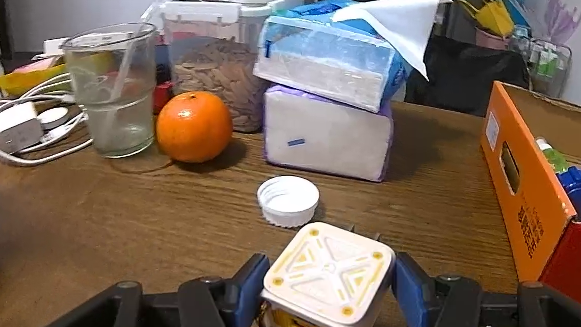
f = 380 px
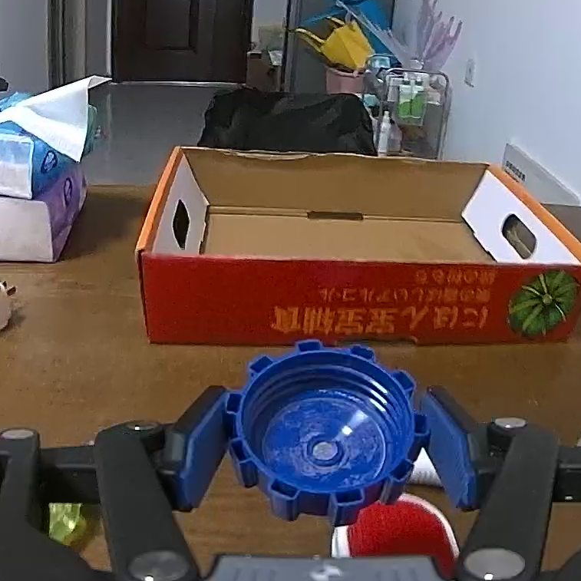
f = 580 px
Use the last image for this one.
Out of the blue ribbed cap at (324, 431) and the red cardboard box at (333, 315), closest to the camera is the blue ribbed cap.
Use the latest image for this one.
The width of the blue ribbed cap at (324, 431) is 4.9 centimetres.
